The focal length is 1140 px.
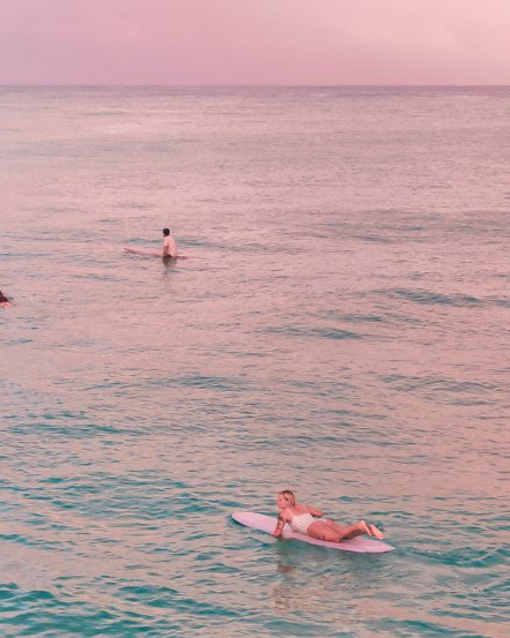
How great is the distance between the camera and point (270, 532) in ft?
88.2

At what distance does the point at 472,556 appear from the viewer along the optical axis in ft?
84.3

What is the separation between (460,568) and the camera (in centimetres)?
2515

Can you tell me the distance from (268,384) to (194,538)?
13376 mm

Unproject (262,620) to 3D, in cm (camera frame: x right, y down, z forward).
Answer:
(15, 601, 2299)

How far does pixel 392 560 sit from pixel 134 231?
5630cm

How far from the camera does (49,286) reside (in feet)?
190

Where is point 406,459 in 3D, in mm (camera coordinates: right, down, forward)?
(4240, 3928, 31916)

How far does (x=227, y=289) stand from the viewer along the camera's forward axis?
2289 inches

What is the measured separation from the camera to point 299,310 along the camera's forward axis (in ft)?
172

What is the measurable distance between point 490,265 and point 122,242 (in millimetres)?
24102

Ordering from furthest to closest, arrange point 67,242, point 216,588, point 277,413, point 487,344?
point 67,242
point 487,344
point 277,413
point 216,588

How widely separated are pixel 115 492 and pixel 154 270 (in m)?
33.9

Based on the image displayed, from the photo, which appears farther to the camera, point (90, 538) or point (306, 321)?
point (306, 321)

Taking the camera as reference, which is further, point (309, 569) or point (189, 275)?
point (189, 275)

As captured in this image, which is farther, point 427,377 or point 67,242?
point 67,242

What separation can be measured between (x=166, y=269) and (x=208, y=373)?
891 inches

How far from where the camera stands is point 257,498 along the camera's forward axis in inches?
1145

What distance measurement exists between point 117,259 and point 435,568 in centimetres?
4420

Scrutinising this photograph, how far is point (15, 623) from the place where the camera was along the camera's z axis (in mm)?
22983

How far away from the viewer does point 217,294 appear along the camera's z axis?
56530mm

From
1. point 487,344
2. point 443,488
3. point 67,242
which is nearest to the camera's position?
point 443,488

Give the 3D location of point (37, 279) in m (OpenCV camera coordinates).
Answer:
(-11.36, -2.05, 59.61)
